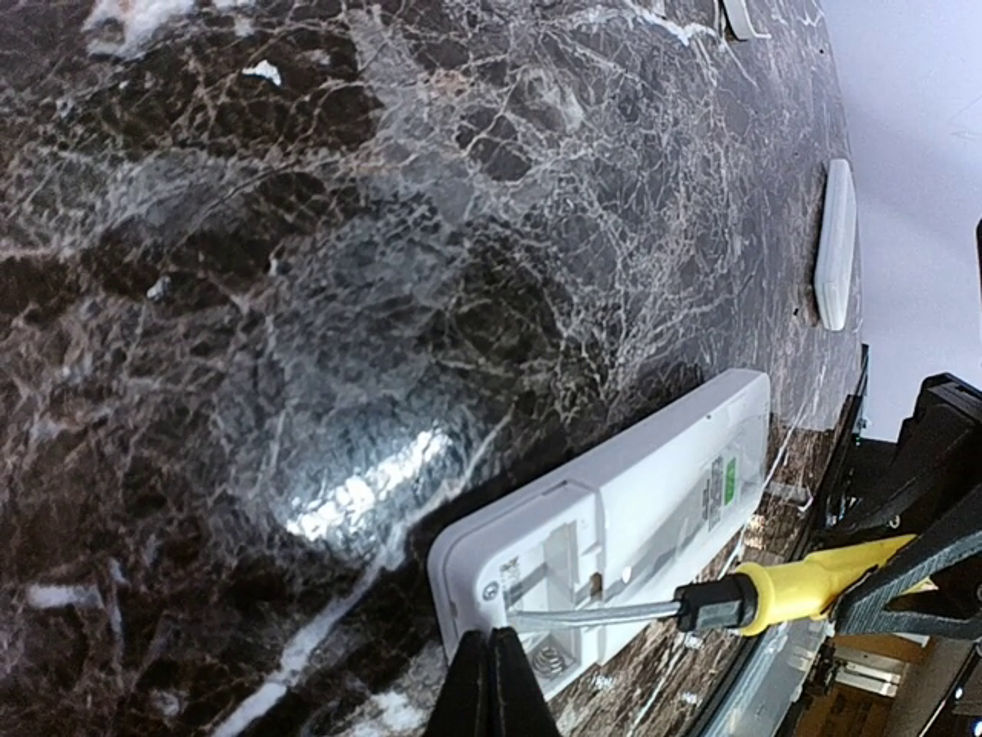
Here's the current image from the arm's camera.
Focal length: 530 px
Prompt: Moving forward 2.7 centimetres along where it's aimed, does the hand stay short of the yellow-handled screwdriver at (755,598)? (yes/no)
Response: no

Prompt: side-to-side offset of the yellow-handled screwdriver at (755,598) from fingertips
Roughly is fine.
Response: The off-center distance of the yellow-handled screwdriver at (755,598) from the gripper centerline is 6 centimetres to the right.

